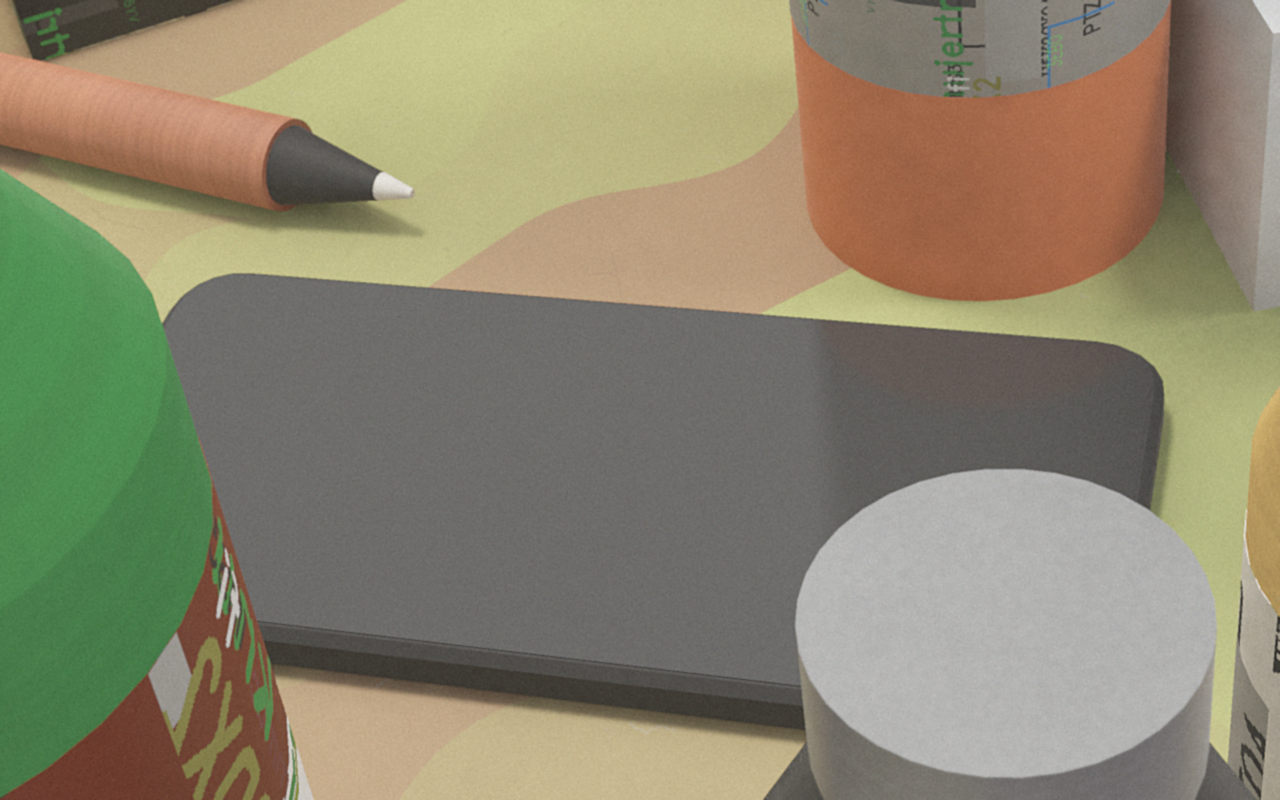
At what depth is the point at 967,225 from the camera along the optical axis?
38.8 cm

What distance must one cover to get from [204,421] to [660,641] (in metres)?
0.088

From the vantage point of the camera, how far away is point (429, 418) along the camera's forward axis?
14.94 inches

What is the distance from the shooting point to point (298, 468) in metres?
0.374

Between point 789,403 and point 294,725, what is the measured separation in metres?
0.088

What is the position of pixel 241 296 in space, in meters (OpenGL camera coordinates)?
(-0.065, 0.017, -0.407)

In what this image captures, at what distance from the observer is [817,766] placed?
0.183 metres

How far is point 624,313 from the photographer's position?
0.393 m

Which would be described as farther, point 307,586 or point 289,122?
point 289,122

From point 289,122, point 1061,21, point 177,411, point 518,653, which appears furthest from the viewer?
point 289,122

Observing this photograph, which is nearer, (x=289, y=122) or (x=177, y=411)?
(x=177, y=411)

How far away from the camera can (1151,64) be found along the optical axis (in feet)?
1.256

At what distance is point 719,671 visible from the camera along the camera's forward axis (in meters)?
0.335

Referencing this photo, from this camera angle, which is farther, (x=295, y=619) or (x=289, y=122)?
(x=289, y=122)

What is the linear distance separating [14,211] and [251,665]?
51 millimetres

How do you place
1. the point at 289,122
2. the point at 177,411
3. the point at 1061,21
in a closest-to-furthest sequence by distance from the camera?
the point at 177,411, the point at 1061,21, the point at 289,122

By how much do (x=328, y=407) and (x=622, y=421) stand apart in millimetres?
47

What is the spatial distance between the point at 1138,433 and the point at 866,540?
0.183 m

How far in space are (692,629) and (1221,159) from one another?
0.394 feet

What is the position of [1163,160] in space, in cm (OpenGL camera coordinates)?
(8.5, 3.9, -40.5)

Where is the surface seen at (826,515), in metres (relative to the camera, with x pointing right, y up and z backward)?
(0.027, -0.016, -0.355)

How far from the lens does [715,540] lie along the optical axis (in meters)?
0.353

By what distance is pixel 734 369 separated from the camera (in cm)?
38.0
